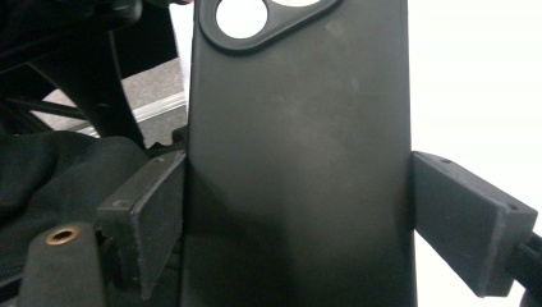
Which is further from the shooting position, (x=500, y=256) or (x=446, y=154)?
(x=446, y=154)

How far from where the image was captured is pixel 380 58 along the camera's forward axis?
8.5cm

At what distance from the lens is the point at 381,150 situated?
0.085 metres

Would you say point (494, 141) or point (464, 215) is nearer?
point (464, 215)

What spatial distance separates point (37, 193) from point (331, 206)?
0.328 m

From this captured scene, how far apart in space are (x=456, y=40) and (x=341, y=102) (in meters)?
0.291

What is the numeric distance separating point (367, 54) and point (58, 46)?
0.405 metres

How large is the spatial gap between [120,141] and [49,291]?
31.0 cm

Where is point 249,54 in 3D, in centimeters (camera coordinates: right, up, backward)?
(-0.6, 3.0, -8.4)

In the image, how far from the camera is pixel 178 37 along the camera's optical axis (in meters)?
0.397

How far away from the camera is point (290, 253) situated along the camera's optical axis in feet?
0.273

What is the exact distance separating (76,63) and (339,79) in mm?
407

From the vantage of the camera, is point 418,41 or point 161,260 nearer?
point 161,260

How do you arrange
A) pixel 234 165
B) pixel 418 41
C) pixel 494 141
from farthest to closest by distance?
1. pixel 418 41
2. pixel 494 141
3. pixel 234 165

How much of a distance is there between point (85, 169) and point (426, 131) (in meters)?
0.331

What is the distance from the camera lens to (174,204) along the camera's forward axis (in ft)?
0.254

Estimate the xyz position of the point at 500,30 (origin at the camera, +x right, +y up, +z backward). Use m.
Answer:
(0.241, 0.130, -0.288)

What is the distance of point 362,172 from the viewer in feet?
0.278

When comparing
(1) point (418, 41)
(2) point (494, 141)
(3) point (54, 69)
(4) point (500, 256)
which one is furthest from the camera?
(3) point (54, 69)

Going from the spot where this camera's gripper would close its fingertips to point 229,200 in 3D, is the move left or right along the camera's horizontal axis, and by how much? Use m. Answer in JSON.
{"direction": "left", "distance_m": 0.021}

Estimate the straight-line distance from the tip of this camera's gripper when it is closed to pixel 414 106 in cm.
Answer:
19.2

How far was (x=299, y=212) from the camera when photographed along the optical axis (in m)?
0.084

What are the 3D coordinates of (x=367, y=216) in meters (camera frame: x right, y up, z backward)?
(0.030, -0.019, -0.084)

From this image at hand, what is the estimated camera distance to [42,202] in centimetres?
27.7

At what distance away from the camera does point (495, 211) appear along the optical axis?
0.060 metres

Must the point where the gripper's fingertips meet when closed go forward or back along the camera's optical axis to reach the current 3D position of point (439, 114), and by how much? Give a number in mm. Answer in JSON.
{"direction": "forward", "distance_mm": 129}

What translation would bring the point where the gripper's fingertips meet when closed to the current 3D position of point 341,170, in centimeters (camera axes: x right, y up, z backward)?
(1.3, 0.3, 2.8)
